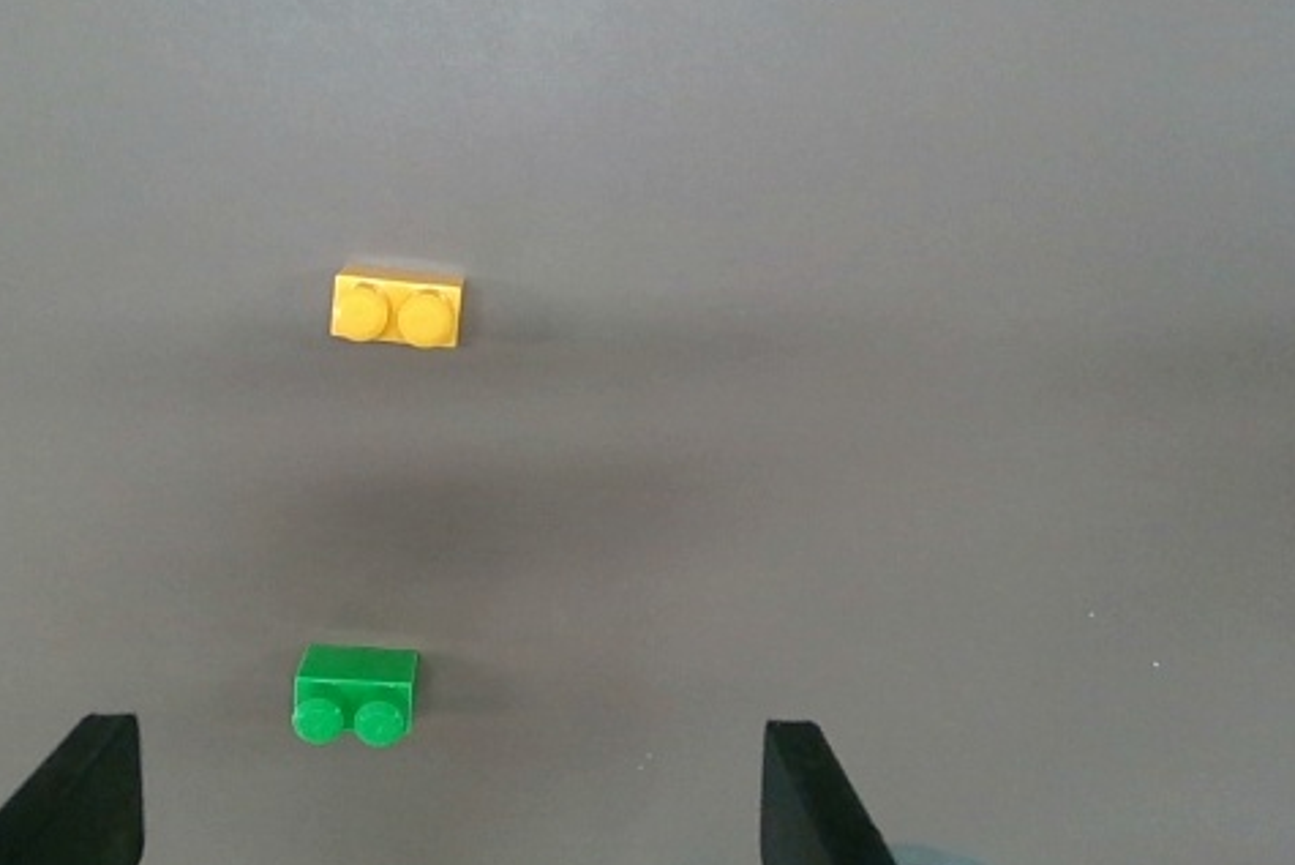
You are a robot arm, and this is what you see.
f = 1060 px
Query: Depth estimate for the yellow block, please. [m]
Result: It's about 0.518 m away.
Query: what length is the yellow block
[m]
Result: Maybe 0.061 m.
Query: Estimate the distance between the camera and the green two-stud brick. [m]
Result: The depth is 0.563 m.
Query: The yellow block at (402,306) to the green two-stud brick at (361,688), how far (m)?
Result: About 0.209 m.
